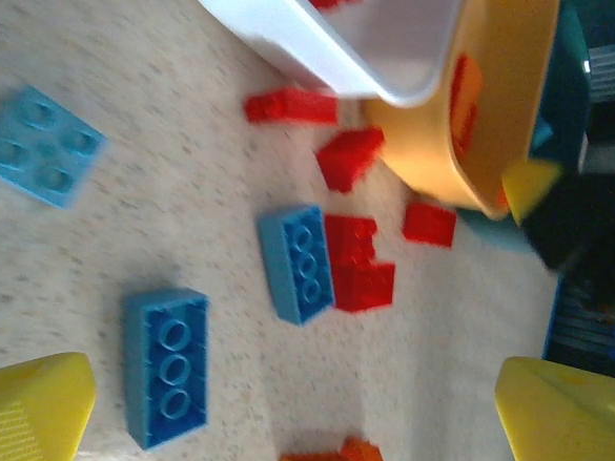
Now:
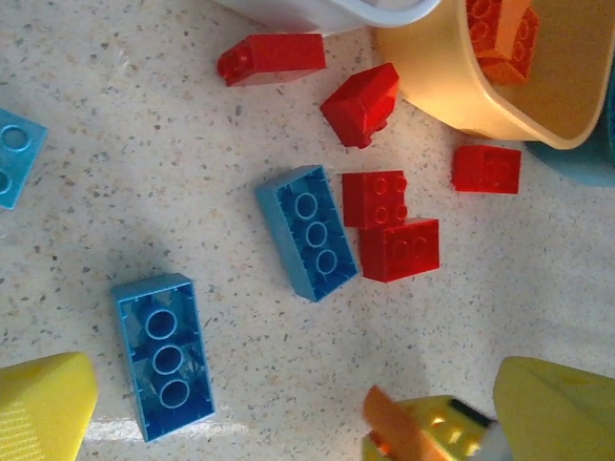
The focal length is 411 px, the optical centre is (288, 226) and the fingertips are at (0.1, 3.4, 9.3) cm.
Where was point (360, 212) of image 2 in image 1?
[338, 250]
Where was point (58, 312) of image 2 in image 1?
[70, 315]
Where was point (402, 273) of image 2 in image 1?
[364, 307]
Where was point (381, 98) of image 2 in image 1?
[371, 156]
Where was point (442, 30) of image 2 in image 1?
[428, 112]
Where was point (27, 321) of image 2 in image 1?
[40, 322]
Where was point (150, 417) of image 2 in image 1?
[153, 426]
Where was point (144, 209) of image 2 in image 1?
[163, 224]
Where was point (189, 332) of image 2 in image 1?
[193, 345]
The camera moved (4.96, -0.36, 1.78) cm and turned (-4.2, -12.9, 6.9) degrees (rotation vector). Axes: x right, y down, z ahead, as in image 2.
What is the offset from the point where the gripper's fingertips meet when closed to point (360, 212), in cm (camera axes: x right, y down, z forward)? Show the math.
Same point in image 1: (338, 250)
Lens distortion: small
With the camera's turn undone = (338, 250) rotated by (4.2, 12.9, -6.9) degrees = (437, 208)
Shift in x = 437 - 360 = 77 px
Pixels from centre = 437 - 288 = 149 px
Depth = (focal length · move right - pixels from centre · move ahead) / shift = (411 · 4.96 - 149 · 1.78) / 77 = (2038.56 - 265.22) / 77 = 1773.34 / 77 = 23.0 cm
Right of the camera = (x - centre x) · depth / focal length = (360 - 288) · 23.0 / 411 = 4.0 cm
Down from the camera = (y - centre y) · depth / focal length = (212 - 226) · 23.0 / 411 = -0.8 cm
From the fingertips = (right, down, depth) - fingertips = (4.0, -0.8, 23.0) - (0.1, 3.4, 9.3) = (3.9, -4.2, 13.7) cm
Between the fingers? no
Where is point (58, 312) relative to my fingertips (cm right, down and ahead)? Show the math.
Same point in image 1: (70, 315)
Lens distortion: small
With the camera's turn undone = (70, 315) rotated by (4.2, 12.9, -6.9) degrees = (189, 296)
Shift in x = 189 - 58 = 131 px
Pixels from centre = 189 - 288 = -99 px
Depth = (focal length · move right - pixels from centre · move ahead) / shift = (411 · 4.96 - (-99) · 1.78) / 131 = (2038.56 - (-176.22)) / 131 = 2214.78 / 131 = 16.9 cm
Right of the camera ≈ -9.6 cm
Down from the camera ≈ 3.6 cm
From the fingertips = (right, down, depth) - fingertips = (-9.6, 3.6, 16.9) - (0.1, 3.4, 9.3) = (-9.7, 0.2, 7.6) cm
Between the fingers? no
